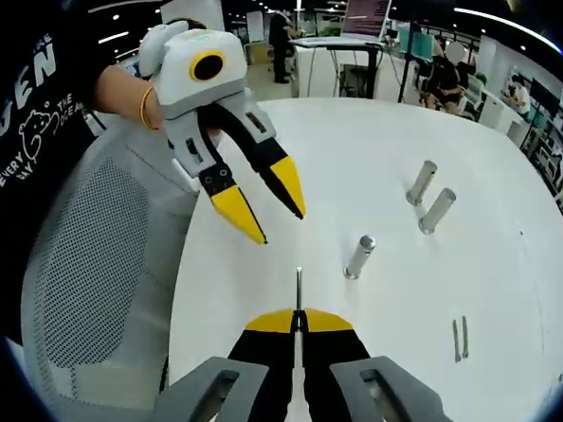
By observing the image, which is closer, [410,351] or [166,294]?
[410,351]

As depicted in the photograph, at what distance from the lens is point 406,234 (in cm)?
20.8

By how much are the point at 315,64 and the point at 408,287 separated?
1.99 metres

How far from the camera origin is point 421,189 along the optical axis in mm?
214

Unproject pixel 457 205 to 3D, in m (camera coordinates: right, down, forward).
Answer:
(0.272, -0.012, 0.224)

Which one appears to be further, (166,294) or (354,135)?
(354,135)

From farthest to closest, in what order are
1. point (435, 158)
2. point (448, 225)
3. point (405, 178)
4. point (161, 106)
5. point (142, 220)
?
point (435, 158), point (405, 178), point (142, 220), point (448, 225), point (161, 106)

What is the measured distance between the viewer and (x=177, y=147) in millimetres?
134

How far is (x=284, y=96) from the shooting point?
7.968 feet

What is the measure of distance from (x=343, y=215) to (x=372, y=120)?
0.940 ft

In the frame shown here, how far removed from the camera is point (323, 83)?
5.375 ft

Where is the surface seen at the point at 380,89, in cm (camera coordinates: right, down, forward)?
(98.4, -125.4, 158.8)

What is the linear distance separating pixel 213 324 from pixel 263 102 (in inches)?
20.16

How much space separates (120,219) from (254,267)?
19.3 cm

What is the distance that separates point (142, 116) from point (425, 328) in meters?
0.38

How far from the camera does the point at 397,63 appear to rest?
1283mm

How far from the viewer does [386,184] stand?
261 millimetres

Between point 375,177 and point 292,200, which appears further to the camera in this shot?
point 375,177

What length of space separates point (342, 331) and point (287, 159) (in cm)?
12.3

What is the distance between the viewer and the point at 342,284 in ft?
0.60

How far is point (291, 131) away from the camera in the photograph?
36.6 cm

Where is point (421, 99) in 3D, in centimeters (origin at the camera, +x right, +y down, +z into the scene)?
(146.1, -121.4, 150.8)

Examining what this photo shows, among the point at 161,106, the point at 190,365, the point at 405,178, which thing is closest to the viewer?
the point at 161,106
